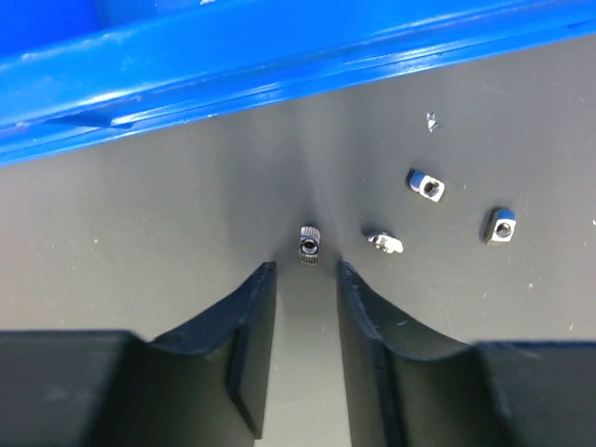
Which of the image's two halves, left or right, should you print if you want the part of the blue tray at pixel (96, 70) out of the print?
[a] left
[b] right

b

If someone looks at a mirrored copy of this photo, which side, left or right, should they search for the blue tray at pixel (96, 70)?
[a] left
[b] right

b

